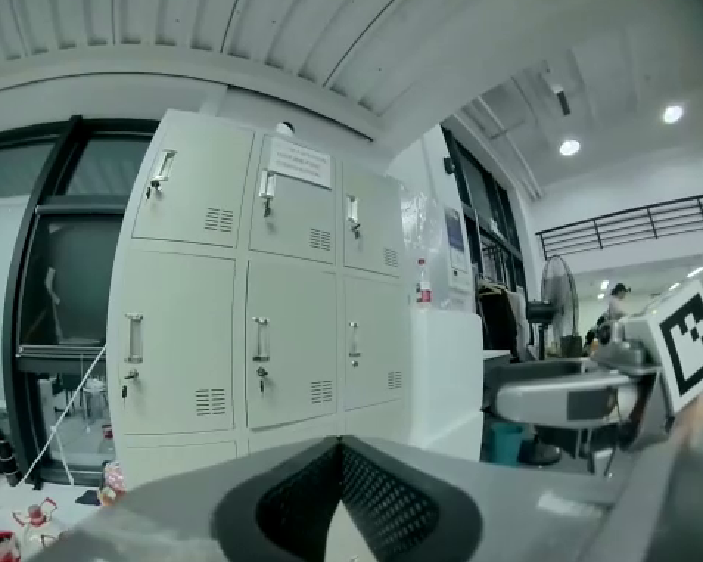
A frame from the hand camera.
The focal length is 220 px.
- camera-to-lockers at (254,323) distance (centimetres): 49.9
